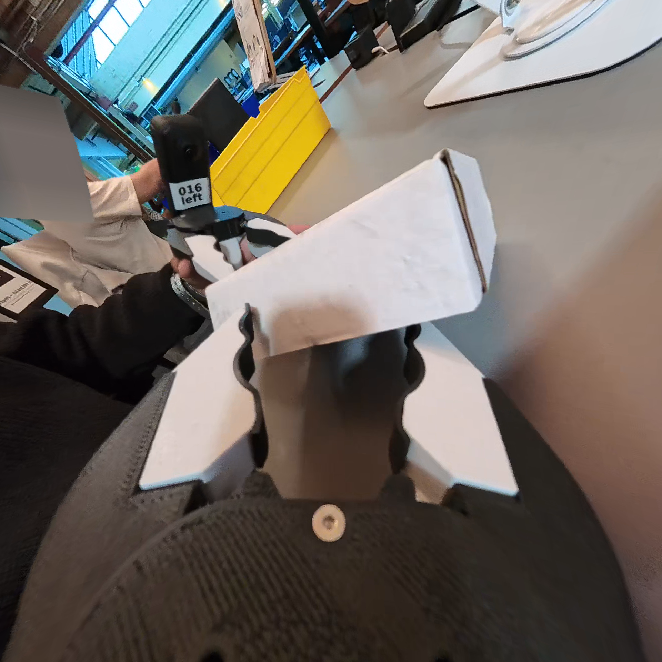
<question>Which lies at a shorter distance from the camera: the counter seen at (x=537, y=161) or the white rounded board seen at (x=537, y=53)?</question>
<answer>The counter is nearer the lens.</answer>
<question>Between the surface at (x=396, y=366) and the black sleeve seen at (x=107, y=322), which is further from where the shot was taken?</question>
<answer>The black sleeve seen at (x=107, y=322) is further away.</answer>
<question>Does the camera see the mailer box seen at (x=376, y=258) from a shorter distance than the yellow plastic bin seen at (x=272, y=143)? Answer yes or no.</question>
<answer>yes</answer>
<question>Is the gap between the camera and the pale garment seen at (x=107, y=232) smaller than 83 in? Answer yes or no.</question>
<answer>yes</answer>
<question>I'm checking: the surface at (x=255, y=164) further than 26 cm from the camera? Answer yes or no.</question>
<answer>yes</answer>
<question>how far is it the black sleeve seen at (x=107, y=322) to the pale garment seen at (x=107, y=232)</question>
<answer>Roughly 0.75 m.</answer>
